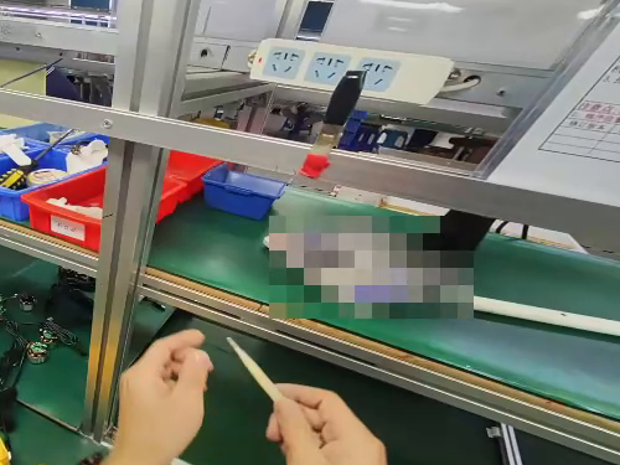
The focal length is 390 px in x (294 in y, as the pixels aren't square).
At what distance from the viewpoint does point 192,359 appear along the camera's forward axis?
335 mm

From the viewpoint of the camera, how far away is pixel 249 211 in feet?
1.98

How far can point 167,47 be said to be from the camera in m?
0.23

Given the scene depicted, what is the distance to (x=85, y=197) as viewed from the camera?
401 millimetres

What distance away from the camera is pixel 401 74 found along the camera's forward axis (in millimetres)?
401

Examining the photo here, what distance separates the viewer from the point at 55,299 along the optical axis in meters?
0.81

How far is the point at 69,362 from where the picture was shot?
0.67m

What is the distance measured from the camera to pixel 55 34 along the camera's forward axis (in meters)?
0.41

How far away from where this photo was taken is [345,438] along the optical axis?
0.32m
